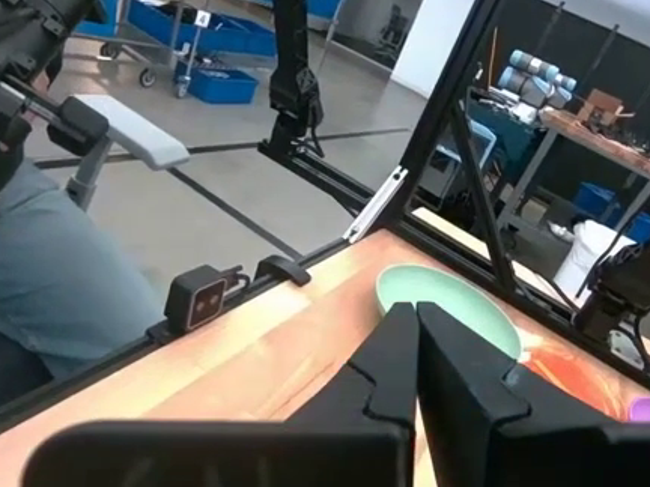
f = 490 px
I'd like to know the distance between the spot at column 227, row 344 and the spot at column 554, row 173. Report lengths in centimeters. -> ~301.8 cm.
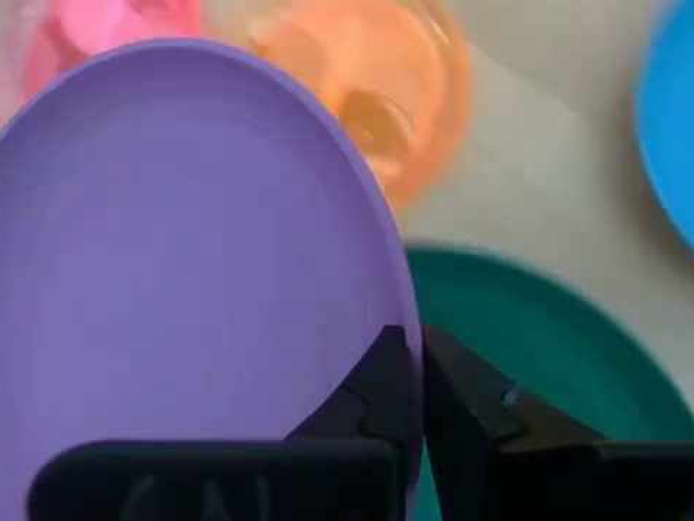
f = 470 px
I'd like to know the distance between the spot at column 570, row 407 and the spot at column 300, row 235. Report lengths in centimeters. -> ~16.2 cm.
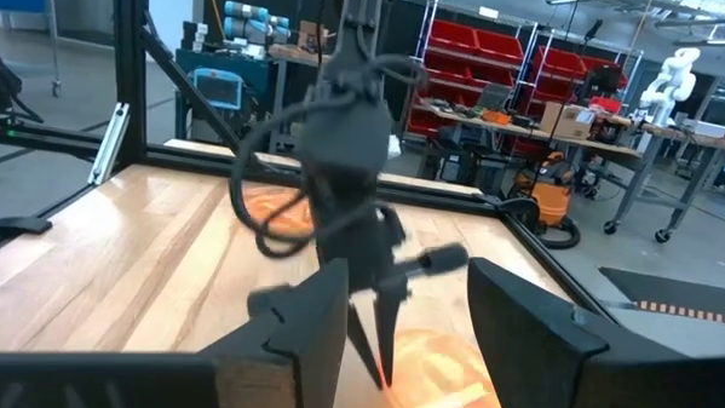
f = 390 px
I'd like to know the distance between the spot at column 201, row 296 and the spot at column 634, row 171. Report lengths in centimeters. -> ~390.1 cm.
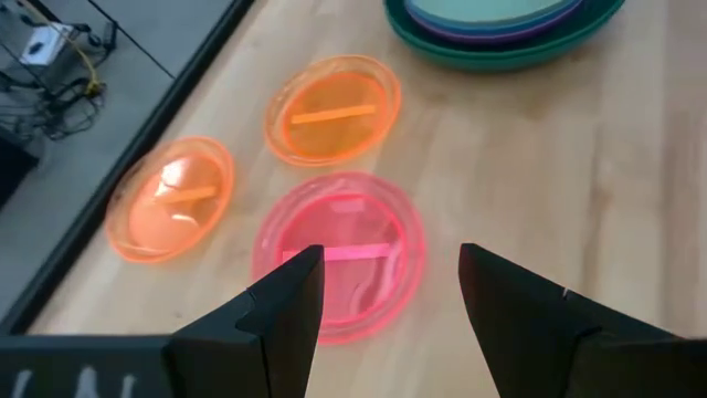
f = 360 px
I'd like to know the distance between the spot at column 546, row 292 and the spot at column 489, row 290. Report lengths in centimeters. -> ~1.4 cm.
